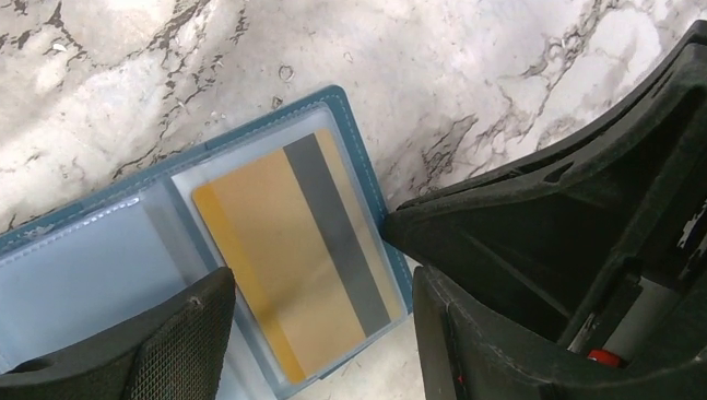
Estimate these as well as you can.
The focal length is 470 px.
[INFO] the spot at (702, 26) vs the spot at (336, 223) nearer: spot at (702, 26)
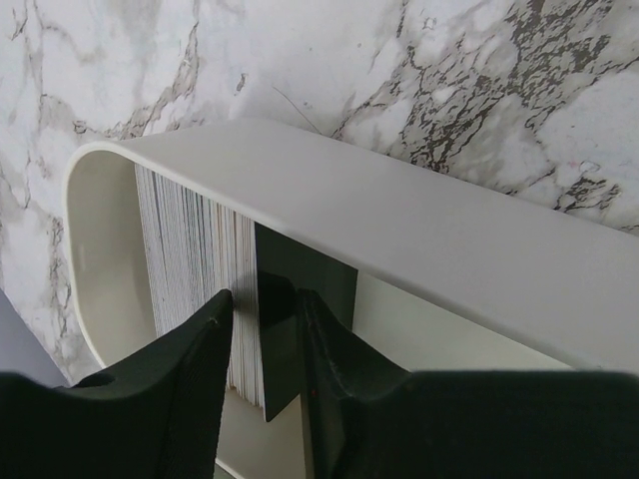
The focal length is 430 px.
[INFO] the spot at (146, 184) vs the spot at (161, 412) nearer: spot at (161, 412)
